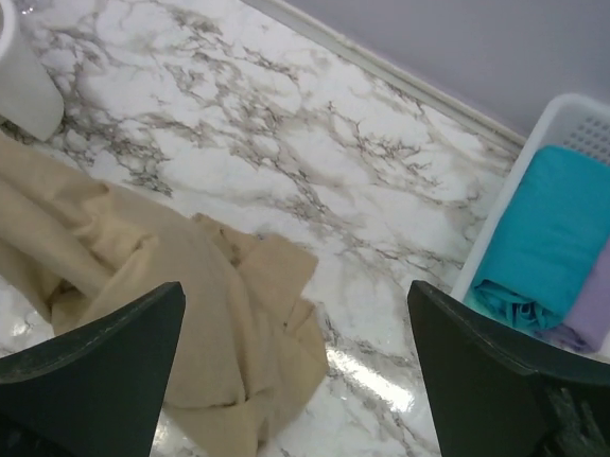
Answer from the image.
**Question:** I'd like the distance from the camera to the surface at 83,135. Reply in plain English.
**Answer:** It's 59.2 cm away.

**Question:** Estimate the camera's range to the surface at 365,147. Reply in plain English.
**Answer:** It's roughly 59.0 cm from the lens.

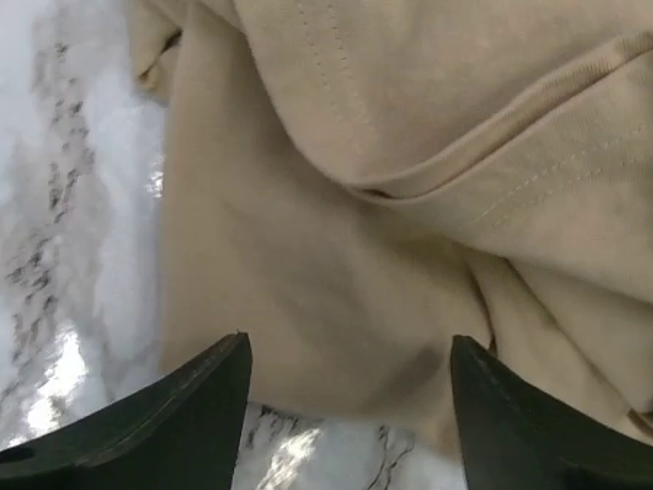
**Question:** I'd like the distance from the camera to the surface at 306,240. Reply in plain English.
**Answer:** It's 15.7 cm away.

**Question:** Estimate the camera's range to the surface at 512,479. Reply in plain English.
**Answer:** It's roughly 8.2 cm from the lens.

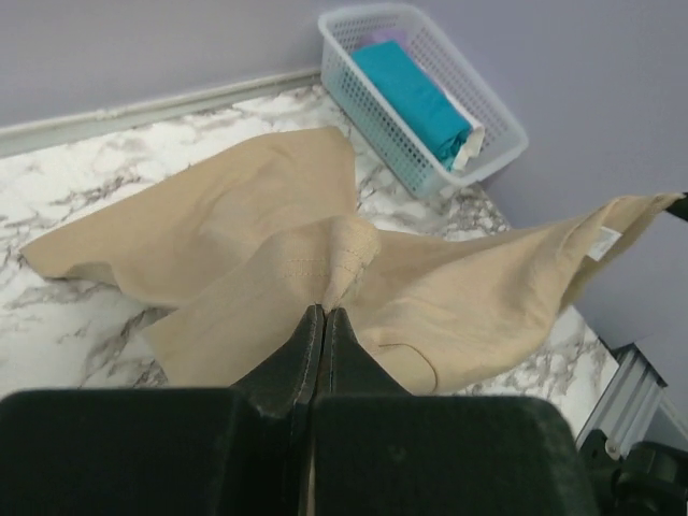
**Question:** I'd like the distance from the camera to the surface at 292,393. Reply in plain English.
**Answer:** It's 7.5 cm away.

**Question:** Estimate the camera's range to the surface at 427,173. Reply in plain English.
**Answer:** It's roughly 62.5 cm from the lens.

